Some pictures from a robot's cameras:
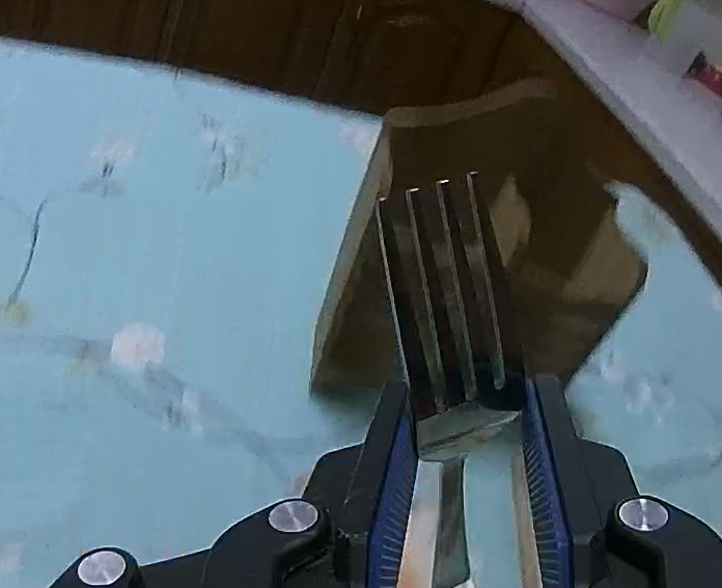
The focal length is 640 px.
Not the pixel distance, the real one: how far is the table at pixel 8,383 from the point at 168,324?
10.2 centimetres
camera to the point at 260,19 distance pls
120.8 centimetres
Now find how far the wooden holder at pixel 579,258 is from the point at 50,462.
29.8 centimetres
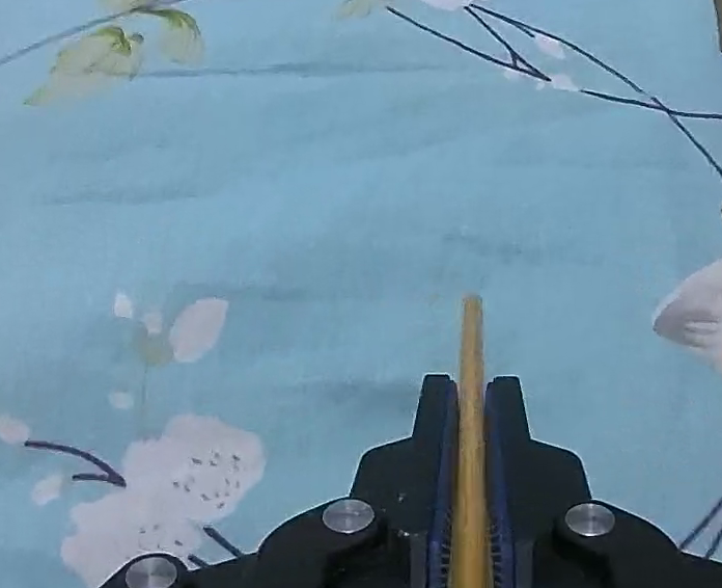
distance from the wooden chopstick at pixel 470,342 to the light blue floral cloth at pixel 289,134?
7.4 centimetres
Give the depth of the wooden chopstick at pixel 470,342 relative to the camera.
13.2 centimetres
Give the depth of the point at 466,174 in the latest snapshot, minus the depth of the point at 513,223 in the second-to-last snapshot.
-14.7 centimetres
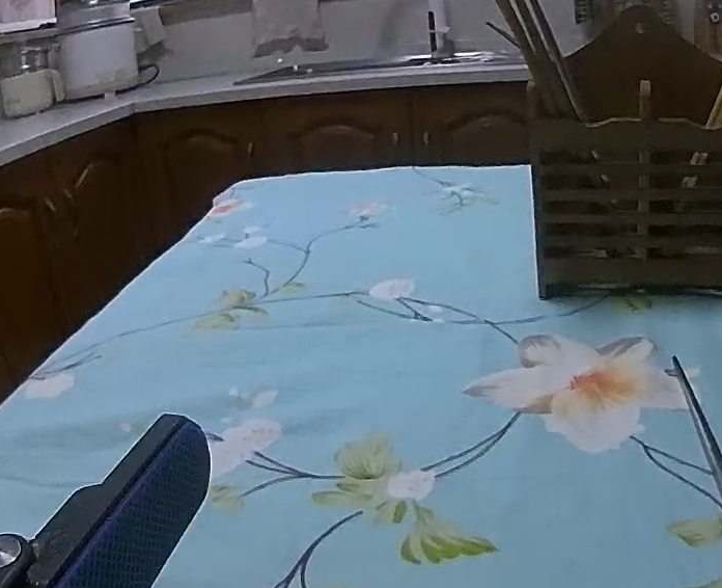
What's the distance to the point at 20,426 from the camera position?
31.8 centimetres
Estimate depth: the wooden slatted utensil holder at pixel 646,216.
36.3 centimetres
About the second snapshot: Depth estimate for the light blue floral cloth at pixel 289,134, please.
16.4 centimetres
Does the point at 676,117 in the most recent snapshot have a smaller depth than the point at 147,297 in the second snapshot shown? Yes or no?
no
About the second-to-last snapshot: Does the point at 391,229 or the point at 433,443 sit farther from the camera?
the point at 391,229
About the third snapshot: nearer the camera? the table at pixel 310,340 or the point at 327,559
the point at 327,559
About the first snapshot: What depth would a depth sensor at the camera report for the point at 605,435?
40.3 centimetres
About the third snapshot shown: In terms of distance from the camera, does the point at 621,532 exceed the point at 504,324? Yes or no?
no
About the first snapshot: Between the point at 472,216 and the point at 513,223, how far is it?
19.3 centimetres
